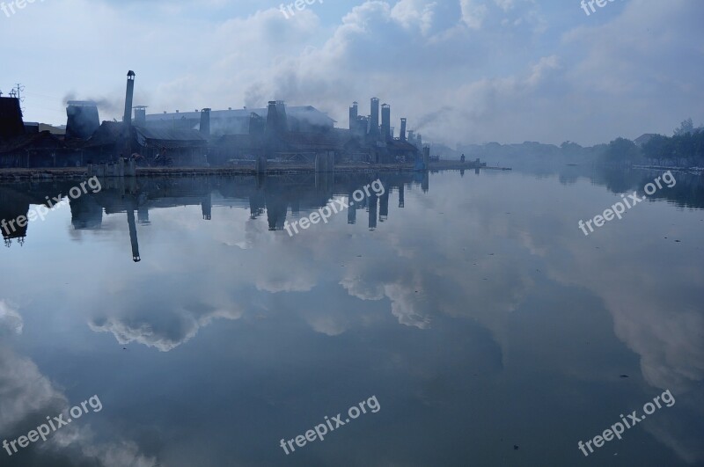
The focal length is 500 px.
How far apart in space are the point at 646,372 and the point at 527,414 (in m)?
2.12

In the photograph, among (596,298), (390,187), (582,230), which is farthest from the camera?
(390,187)

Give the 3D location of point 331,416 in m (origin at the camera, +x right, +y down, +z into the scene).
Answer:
(-0.21, 1.81, 4.98)

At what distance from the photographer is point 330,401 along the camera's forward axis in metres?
5.22

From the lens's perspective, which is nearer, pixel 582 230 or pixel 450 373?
pixel 450 373

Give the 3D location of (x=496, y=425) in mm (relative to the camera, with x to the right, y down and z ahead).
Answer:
(1393, 1847, 4840)

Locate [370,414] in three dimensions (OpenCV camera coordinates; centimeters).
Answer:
(19, 181, 503)

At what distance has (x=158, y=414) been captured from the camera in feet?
16.1

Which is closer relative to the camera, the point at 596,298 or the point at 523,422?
the point at 523,422

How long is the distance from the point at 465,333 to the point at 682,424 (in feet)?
9.06

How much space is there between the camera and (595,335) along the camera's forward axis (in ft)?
23.7

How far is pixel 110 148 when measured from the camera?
51.0 m

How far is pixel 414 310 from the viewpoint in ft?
26.7

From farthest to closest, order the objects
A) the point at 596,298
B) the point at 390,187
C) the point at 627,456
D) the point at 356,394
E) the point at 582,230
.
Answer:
the point at 390,187, the point at 582,230, the point at 596,298, the point at 356,394, the point at 627,456

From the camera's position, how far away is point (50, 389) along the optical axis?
5.40 m

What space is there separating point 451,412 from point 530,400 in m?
0.89

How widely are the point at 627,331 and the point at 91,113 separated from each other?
2652 inches

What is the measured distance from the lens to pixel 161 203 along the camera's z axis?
22.7 meters

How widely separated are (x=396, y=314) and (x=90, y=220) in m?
13.9

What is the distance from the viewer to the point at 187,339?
22.2 ft

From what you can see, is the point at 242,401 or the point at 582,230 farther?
the point at 582,230

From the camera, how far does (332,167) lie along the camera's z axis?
51625mm

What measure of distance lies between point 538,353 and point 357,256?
611cm
